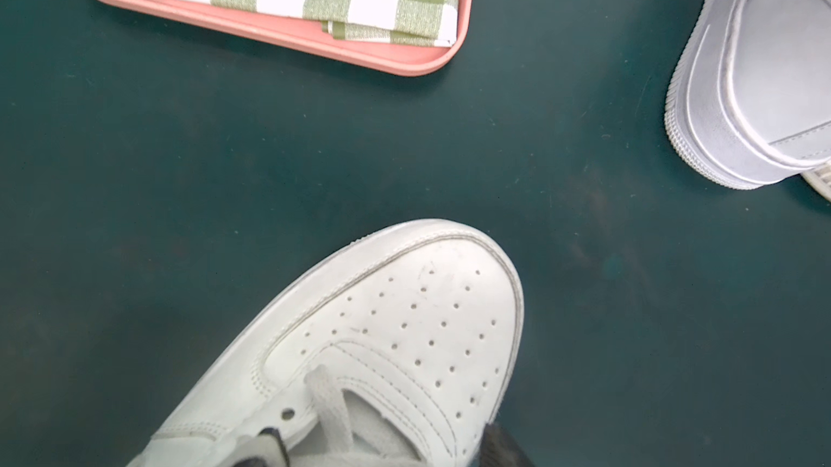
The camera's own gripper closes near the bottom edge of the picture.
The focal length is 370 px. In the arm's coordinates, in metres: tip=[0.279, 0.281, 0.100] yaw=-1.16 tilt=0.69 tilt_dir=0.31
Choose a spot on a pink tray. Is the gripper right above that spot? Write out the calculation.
Pink tray: at (272, 44)
Going straight down, the gripper lands at: (365, 430)
Offset right in the picture ≈ -0.053 m
Offset up in the picture ≈ 0.180 m
Picture right, in the arm's axes = (cos(yaw), sin(yaw)) = (cos(-1.16), sin(-1.16)) = (0.399, -0.917)
Picture up, in the arm's axes = (-sin(yaw), cos(yaw)) = (0.917, 0.399)
Move = offset right × picture right + offset up × picture up = -0.053 × (0.399, -0.917) + 0.180 × (0.917, 0.399) = (0.144, 0.120) m
Target = tip + move = (0.279, 0.281) + (0.144, 0.120) = (0.423, 0.401) m
Distance to move = √(0.144² + 0.120²) = 0.187 m
Lined up (within 0.02 m)? 0.187 ≥ 0.02, so no
